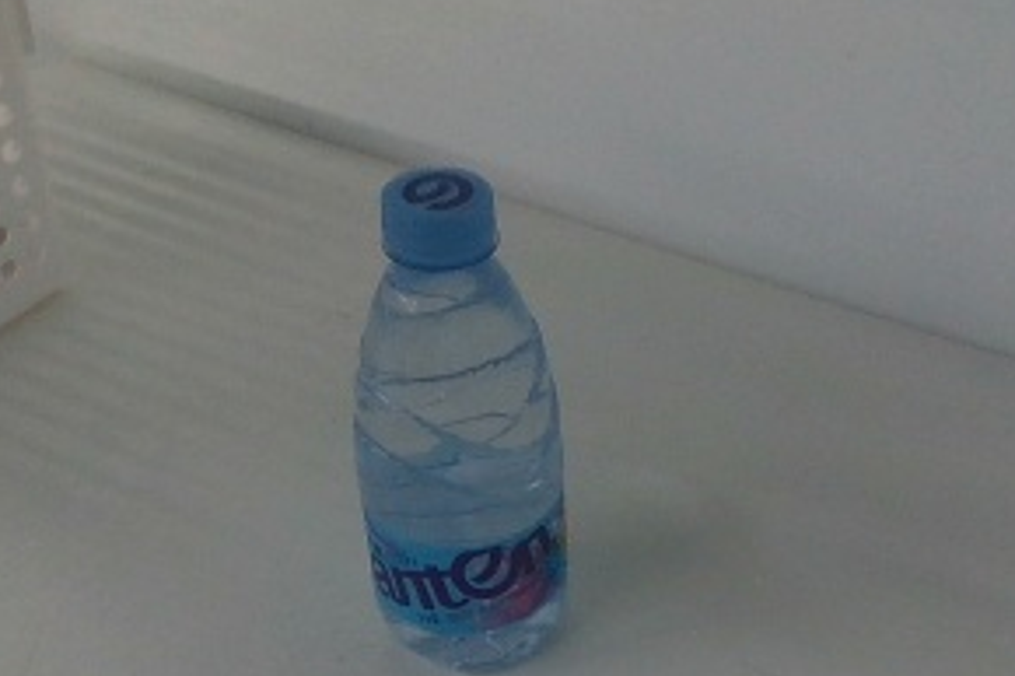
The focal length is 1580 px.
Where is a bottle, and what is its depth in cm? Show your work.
Position in the image: (456, 422)
Opposite edges: (354, 424), (557, 415)
Apparent size = sqrt((557 - 354)^2 + (424 - 415)^2) = 203 px
True size ≈ 6.0 cm
Distance = focal length * true size / apparent size = 1580 * 6.0 / 203 = 46.7 cm
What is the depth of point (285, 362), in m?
0.650
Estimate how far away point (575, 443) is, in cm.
62.7
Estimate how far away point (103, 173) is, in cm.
77.3
